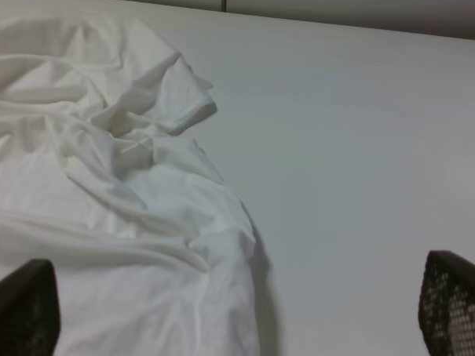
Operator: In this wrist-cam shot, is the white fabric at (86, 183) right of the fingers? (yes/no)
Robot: No.
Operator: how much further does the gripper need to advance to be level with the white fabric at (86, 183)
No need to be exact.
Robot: I'd say 0.31 meters.
